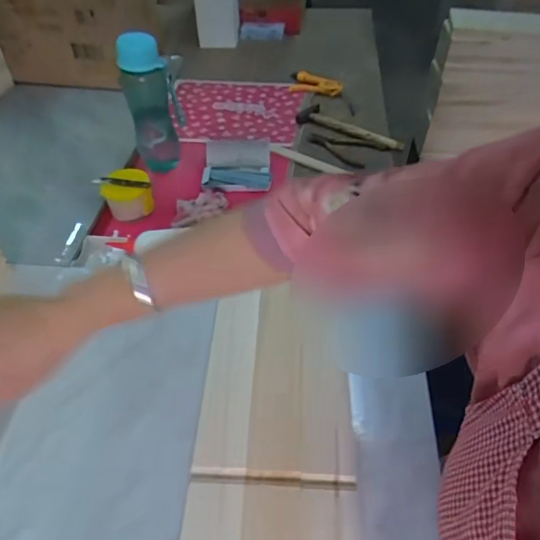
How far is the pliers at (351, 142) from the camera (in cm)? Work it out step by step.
Opposite edges: (307, 138), (385, 150)
Real size across the line of sight ≈ 16.0 cm
Apparent size = √((385 − 307)² + (150 − 138)²) = 79 px
Focal length ≈ 450 px
Depth = focal length × real size ÷ apparent size = 450 × 16.0 ÷ 79 = 91.1 cm
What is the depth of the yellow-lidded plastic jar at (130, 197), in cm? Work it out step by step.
Opposite edges: (99, 192), (153, 192)
Real size across the line of sight ≈ 9.3 cm
Apparent size = 153 − 99 = 54 px
Depth = focal length × real size ÷ apparent size = 450 × 9.3 ÷ 54 = 77.5 cm
